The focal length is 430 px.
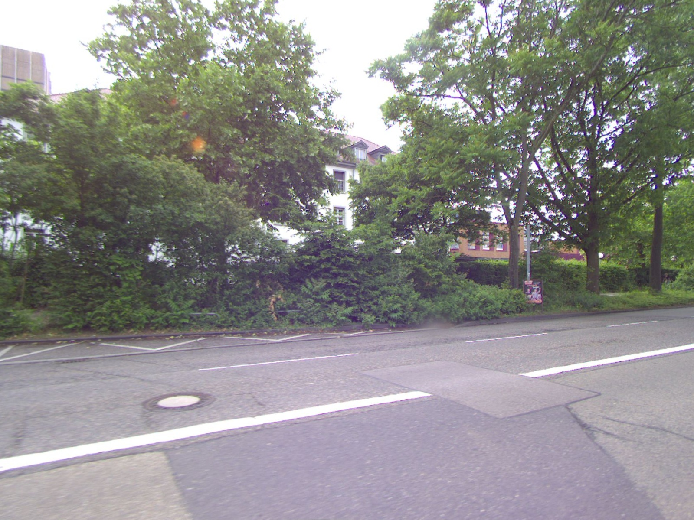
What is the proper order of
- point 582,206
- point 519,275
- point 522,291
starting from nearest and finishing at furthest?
point 522,291 < point 519,275 < point 582,206

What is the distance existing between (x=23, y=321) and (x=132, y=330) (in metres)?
2.44

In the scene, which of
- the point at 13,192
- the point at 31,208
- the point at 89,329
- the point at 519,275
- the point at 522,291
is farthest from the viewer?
the point at 519,275

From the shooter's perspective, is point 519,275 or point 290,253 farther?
point 519,275

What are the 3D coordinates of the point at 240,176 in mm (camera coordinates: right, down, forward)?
(-4226, -3198, 16769)

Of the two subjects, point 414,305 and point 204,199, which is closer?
point 204,199

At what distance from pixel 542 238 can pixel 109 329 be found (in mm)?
19539

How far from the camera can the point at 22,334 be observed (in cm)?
960

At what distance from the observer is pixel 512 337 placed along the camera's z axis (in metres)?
9.82

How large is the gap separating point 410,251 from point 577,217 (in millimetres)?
11495

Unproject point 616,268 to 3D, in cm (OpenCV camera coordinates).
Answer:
(2228, 64, 3686)

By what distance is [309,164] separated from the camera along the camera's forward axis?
1676cm

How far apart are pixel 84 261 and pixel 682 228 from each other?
1676 inches

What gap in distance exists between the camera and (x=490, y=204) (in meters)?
17.0

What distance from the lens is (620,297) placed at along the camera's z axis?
20.9 m

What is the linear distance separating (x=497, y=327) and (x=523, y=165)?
341 inches

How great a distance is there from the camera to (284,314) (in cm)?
1234

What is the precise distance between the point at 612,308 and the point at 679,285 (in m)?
10.3

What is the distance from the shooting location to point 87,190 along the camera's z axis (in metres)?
10.8

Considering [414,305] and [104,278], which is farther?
[414,305]

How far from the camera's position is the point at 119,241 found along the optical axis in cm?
1065

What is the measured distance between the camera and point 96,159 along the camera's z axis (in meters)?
9.89

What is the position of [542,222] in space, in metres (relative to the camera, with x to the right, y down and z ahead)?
(9.53, -1.75, 21.51)
